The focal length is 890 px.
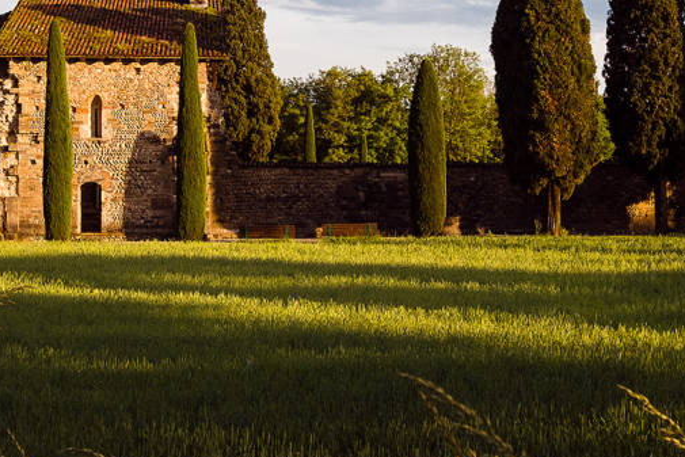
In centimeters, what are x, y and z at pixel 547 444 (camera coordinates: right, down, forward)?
(94, 98, 412)

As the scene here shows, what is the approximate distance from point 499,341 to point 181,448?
3610 mm

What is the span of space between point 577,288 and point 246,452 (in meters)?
8.00

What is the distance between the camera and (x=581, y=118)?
25931 mm

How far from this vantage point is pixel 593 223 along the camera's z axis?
29680 mm

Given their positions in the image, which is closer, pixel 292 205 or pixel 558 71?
pixel 558 71

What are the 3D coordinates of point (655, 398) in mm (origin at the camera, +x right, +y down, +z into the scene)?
(1788, 964, 5055)

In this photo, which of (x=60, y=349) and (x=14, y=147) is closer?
(x=60, y=349)

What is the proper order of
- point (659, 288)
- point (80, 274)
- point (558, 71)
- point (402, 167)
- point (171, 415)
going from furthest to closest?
point (402, 167)
point (558, 71)
point (80, 274)
point (659, 288)
point (171, 415)

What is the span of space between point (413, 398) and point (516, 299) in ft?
17.4

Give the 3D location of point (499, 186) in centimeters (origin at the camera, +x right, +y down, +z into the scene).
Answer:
(536, -143, 2993)

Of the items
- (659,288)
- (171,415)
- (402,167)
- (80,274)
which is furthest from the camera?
(402,167)

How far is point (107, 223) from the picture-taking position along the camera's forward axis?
30727 mm

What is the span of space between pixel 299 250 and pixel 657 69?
14.0 metres

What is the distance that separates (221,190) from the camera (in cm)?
3096

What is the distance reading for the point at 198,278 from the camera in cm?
1318

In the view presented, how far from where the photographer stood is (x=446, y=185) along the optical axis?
29.5m

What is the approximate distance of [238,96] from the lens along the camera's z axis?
112 feet

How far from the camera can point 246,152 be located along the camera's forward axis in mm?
35941

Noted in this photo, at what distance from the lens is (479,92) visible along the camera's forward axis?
50.4 m

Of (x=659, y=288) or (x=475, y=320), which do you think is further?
(x=659, y=288)

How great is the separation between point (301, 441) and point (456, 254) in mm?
13622

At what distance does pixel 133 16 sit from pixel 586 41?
54.8 ft
